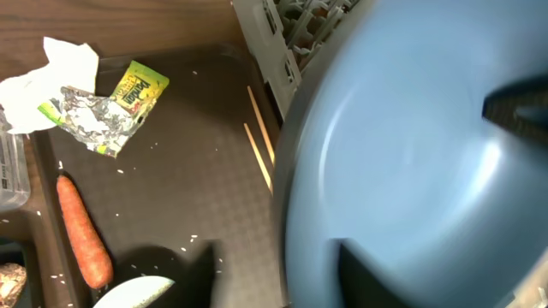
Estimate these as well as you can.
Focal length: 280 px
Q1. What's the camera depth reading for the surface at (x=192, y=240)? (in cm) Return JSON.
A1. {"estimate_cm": 36.5}

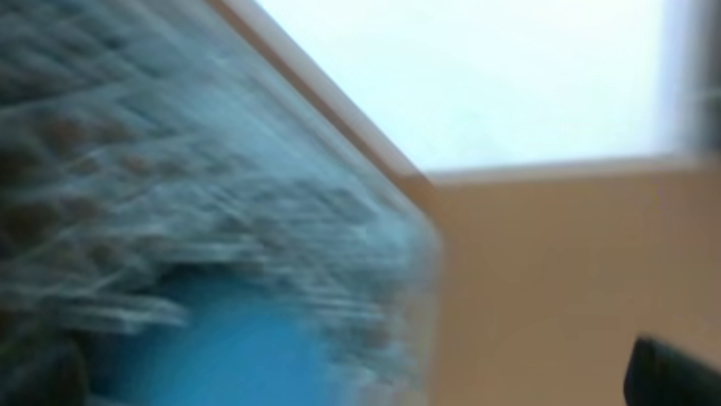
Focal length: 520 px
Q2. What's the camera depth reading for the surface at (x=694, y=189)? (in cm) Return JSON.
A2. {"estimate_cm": 61.9}

